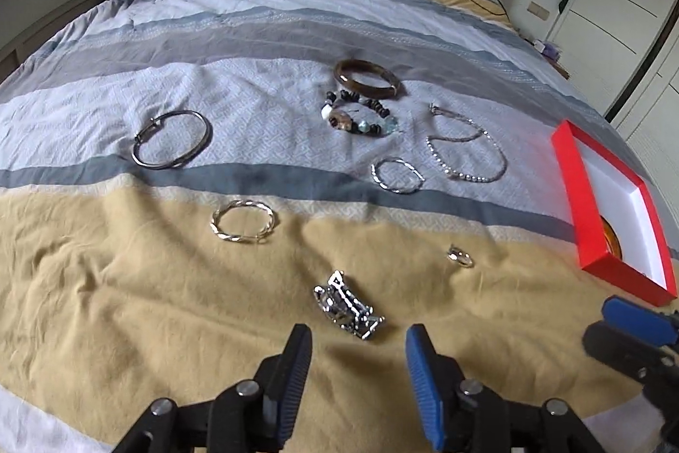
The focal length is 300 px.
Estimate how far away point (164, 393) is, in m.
0.110
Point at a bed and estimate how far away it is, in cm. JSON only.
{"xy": [122, 296], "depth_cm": 12.6}
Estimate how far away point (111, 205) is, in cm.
15.0
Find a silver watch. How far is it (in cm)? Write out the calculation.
Pixel: (349, 306)
Edges: (325, 283), (372, 335)
Size in pixels = √((372 - 325)² + (335 - 283)²) = 70 px
Real size ≈ 3.7 cm
Depth = focal length · real size / size in pixels = 300 · 3.7 / 70 = 15.9 cm
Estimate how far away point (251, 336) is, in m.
0.133
